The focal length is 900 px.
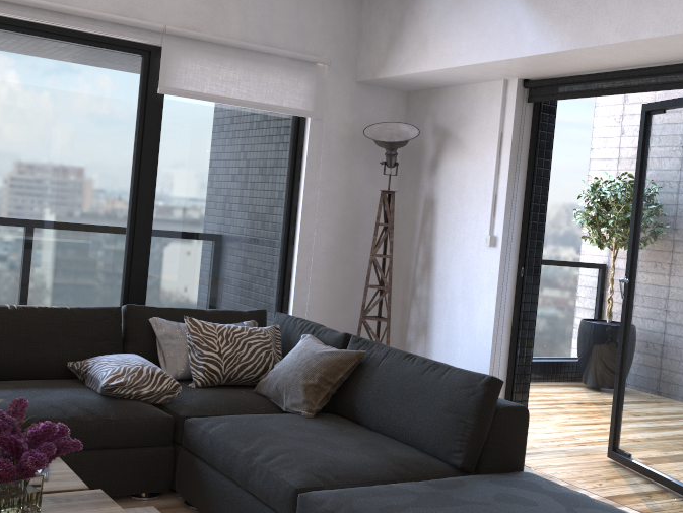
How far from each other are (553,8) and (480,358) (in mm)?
1905

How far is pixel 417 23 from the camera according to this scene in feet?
16.2

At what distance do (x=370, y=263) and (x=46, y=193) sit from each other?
74.3 inches

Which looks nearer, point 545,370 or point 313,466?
point 313,466

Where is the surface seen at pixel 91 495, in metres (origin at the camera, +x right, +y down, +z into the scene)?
(-0.72, 0.68, 2.58)

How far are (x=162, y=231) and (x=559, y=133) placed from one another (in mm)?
39584

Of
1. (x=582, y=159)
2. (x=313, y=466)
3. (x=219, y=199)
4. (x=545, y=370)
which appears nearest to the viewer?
(x=313, y=466)

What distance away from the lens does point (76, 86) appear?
4.64 metres

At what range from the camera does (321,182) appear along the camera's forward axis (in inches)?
212

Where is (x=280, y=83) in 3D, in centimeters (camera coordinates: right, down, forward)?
(-35, -100, 517)

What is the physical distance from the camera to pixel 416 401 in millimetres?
3511

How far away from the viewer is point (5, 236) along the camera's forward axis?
4.52 m

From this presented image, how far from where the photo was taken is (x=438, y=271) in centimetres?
530

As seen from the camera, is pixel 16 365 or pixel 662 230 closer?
pixel 16 365

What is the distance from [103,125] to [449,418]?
252cm

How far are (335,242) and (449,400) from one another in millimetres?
2229

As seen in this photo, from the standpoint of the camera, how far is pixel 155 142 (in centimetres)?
486

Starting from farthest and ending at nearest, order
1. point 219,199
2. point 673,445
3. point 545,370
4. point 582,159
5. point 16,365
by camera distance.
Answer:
point 582,159 → point 545,370 → point 219,199 → point 673,445 → point 16,365

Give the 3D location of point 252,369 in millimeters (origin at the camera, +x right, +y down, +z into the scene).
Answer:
(-418, 526, 4209)

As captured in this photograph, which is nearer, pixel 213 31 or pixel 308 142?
pixel 213 31

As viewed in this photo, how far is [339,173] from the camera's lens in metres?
5.45

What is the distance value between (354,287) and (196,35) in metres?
1.80

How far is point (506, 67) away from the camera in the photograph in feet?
14.9
